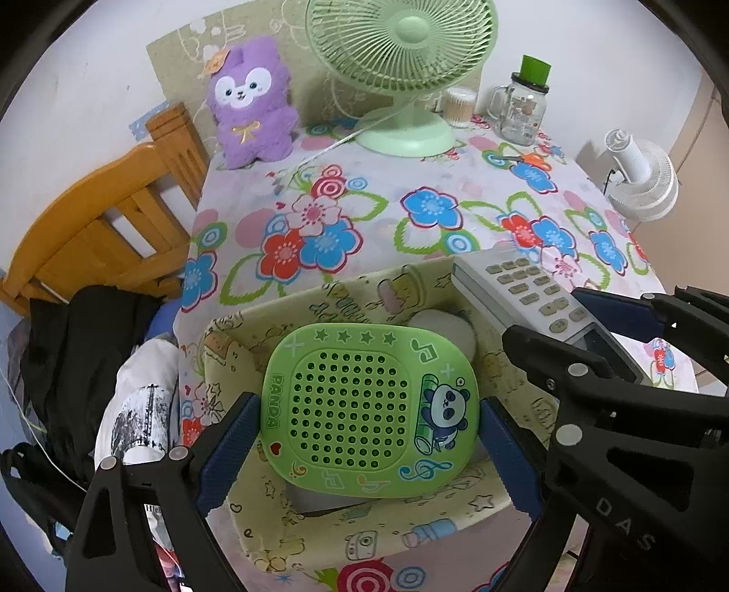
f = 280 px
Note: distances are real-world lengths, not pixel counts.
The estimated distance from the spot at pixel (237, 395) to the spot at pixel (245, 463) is 5 cm.
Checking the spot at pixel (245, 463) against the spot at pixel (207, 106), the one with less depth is the spot at pixel (245, 463).
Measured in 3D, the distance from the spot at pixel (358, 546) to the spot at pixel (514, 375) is 14 cm.
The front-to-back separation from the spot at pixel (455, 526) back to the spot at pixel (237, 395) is 6 cm.
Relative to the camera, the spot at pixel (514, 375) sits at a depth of 16 cm.
